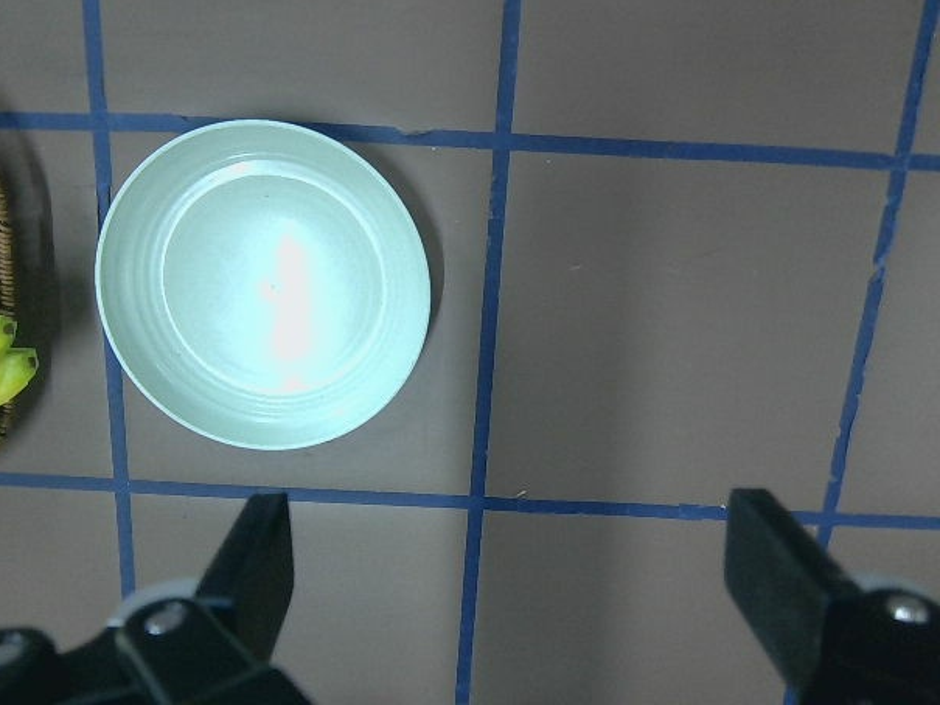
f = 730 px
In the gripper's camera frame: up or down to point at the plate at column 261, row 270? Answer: up
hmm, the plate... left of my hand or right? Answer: left
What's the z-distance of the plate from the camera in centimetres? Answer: ~44.3 cm
